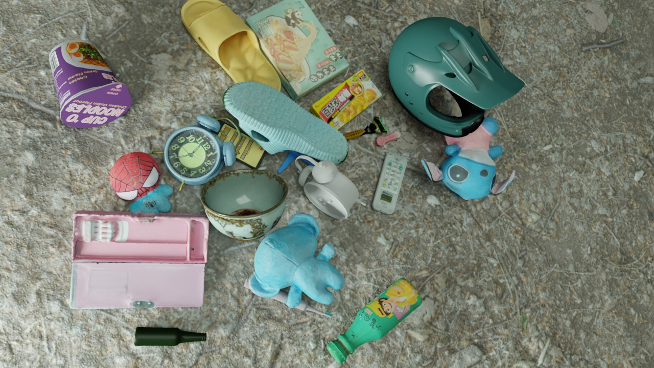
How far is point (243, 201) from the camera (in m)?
0.834
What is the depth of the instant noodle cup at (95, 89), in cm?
84.7
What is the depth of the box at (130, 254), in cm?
85.5
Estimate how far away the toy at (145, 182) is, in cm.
86.5
